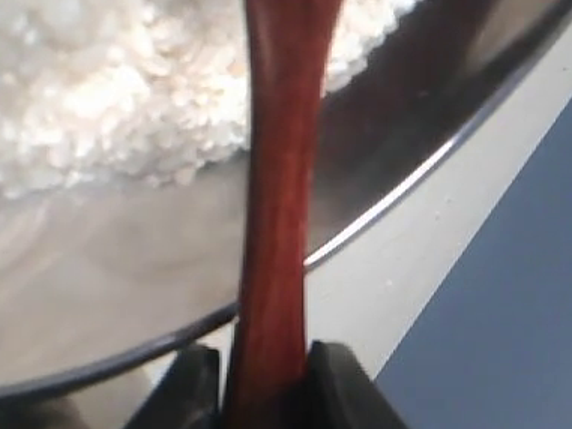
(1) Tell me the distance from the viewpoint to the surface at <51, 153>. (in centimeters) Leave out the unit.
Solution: 10.2
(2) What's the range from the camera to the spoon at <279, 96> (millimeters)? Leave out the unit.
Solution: 92
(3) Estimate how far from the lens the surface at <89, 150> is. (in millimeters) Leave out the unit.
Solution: 107
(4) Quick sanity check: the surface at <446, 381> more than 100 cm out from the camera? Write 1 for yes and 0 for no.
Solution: 0
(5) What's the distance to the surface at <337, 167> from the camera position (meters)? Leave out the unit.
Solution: 0.124
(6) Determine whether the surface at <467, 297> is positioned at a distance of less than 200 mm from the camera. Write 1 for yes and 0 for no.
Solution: 0
